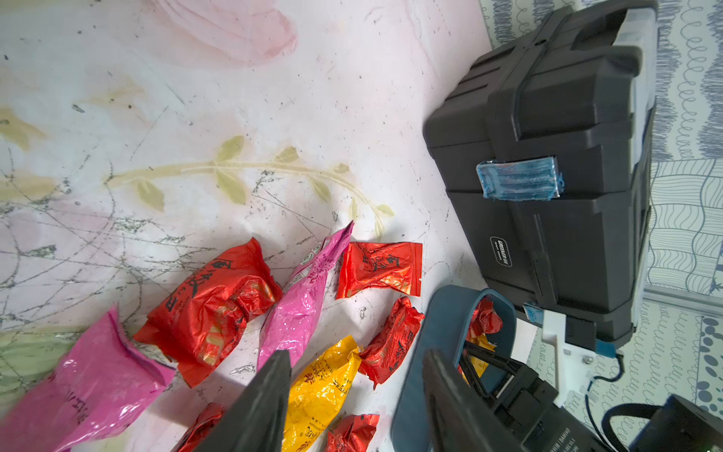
What's the depth of point <275, 193> in this frame? Report lengths in inches.
About 8.5 in
Point <287, 124> is how far from point <441, 66>? Report lengths in inches.
About 9.4 in
Report the point-to-point distance between point <208, 22> and point <66, 113>. Report lengths in inches.
About 4.0 in
Where along the depth axis is point <81, 155>, counting from the camera? Report lengths in inches.
About 5.8 in
